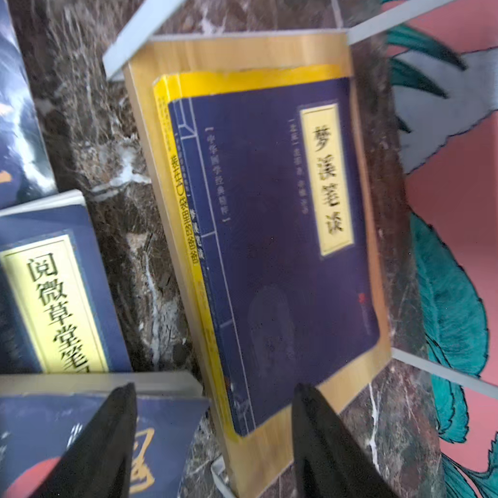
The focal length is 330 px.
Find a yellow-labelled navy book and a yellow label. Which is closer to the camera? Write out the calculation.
Yellow-labelled navy book: at (259, 142), depth ≈ 19.0 cm
Yellow label: at (39, 265), depth ≈ 15.7 cm
Depths: 15.7 < 19.0
Answer: yellow label
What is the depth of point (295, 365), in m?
0.209
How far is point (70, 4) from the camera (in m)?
0.190
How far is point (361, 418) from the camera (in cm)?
36.7
